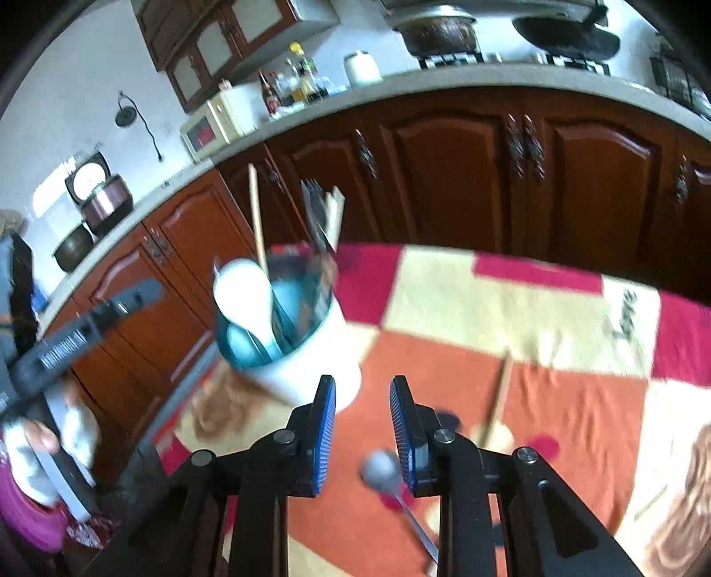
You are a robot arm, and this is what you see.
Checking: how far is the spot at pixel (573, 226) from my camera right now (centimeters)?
48.7cm
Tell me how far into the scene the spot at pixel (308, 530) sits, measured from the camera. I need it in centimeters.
19.8cm
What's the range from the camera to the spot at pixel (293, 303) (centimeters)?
28.1cm
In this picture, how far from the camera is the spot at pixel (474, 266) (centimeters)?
29.3cm
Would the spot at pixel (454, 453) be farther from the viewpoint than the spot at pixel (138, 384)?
no
